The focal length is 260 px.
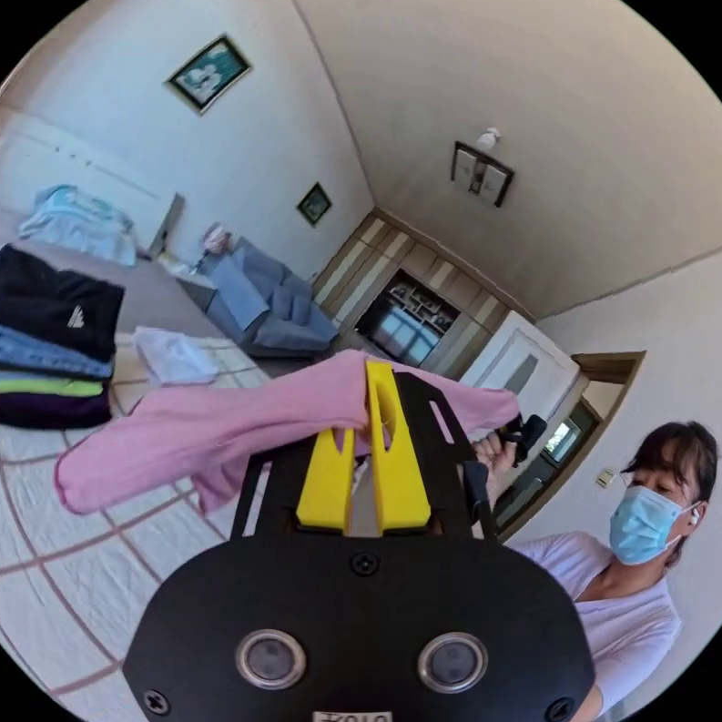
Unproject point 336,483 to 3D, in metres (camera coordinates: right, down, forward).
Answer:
(-0.007, 0.036, 0.070)

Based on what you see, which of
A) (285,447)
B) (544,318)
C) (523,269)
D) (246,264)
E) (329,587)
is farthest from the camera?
(544,318)

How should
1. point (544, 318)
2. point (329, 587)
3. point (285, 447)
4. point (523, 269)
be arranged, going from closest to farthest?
point (329, 587), point (285, 447), point (523, 269), point (544, 318)

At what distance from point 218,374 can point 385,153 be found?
9.782ft

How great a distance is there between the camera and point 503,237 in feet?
8.142

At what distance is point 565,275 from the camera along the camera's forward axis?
2.167 meters

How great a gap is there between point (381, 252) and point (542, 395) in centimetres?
308.8

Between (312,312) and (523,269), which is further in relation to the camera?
(312,312)

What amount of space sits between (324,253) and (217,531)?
153.09 inches

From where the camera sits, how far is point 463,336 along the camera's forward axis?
3.733 m

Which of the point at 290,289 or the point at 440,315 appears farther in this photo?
the point at 440,315

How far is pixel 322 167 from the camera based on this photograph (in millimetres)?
2456

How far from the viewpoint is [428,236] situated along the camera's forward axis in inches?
146.20

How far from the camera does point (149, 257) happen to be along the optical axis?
1383 millimetres

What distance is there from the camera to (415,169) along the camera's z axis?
238.5 centimetres

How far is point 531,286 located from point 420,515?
3771 mm

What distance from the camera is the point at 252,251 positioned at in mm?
2349

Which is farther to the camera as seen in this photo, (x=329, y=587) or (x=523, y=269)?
(x=523, y=269)

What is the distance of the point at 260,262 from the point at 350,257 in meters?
1.831

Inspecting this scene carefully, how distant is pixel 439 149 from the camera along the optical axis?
187.0 cm

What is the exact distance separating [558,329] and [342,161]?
11.092 feet

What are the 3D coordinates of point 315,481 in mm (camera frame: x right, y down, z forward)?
(-13, 36, 70)

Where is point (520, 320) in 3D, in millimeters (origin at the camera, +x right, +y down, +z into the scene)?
(1488, -379, 2105)
